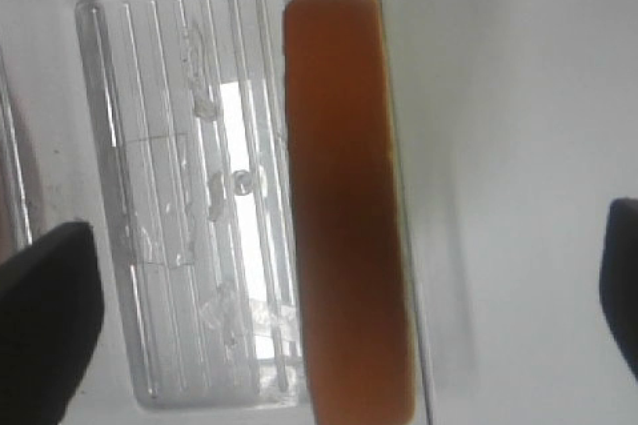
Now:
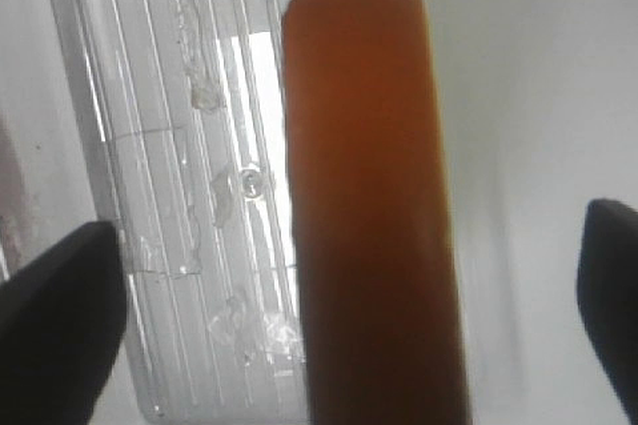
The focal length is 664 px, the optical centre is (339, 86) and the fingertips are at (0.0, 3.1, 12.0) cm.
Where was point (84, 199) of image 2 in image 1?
[95, 195]
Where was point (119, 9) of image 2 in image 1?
[134, 34]
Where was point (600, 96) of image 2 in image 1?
[538, 110]
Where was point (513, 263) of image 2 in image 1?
[465, 255]
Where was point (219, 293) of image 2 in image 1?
[210, 282]
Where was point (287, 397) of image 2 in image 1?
[268, 378]
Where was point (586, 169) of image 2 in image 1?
[527, 172]
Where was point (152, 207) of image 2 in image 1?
[154, 204]
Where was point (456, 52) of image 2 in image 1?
[415, 72]
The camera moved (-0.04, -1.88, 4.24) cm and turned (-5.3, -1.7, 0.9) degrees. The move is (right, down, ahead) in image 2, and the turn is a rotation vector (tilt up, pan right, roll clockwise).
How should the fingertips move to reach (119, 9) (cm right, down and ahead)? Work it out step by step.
In image 1: (134, 34)
Lens distortion: small
With the camera's turn undone = (134, 34) rotated by (5.3, 1.7, -0.9) degrees = (152, -25)
Shift in y = -25 − 9 = -34 px
Pixels from centre = -25 − 86 = -111 px
Depth = (focal length × move down − pixels from centre × move ahead) ÷ shift = (664 × (-1.88) − (-111) × 4.24) ÷ (-34) = (-1248.32 − (-470.64)) ÷ (-34) = -777.68 ÷ (-34) = 22.9 cm
Right of the camera = (x − centre x) × depth ÷ focal length = (119 − 339) × 22.9 ÷ 664 = -7.6 cm
Down from the camera = (y − centre y) × depth ÷ focal length = (9 − 86) × 22.9 ÷ 664 = -2.7 cm
Offset = (right, down, depth) − fingertips = (-7.6, -2.7, 22.9) − (0.0, 3.1, 12.0) = (-7.6, -5.8, 10.9) cm
Is that point where the fingertips would close? no
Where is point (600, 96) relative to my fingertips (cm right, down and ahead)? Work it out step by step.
In image 1: (538, 110)
Lens distortion: small
With the camera's turn undone = (538, 110) rotated by (5.3, 1.7, -0.9) degrees = (560, 45)
Shift in y = 45 − 96 = -51 px
Pixels from centre = 45 − 86 = -41 px
Depth = (focal length × move down − pixels from centre × move ahead) ÷ shift = (664 × (-1.88) − (-41) × 4.24) ÷ (-51) = (-1248.32 − (-173.84)) ÷ (-51) = -1074.48 ÷ (-51) = 21.1 cm
Right of the camera = (x − centre x) × depth ÷ focal length = (600 − 339) × 21.1 ÷ 664 = 8.3 cm
Down from the camera = (y − centre y) × depth ÷ focal length = (96 − 86) × 21.1 ÷ 664 = 0.3 cm
Offset = (right, down, depth) − fingertips = (8.3, 0.3, 21.1) − (0.0, 3.1, 12.0) = (8.3, -2.8, 9.1) cm
Is that point where the fingertips would close? no
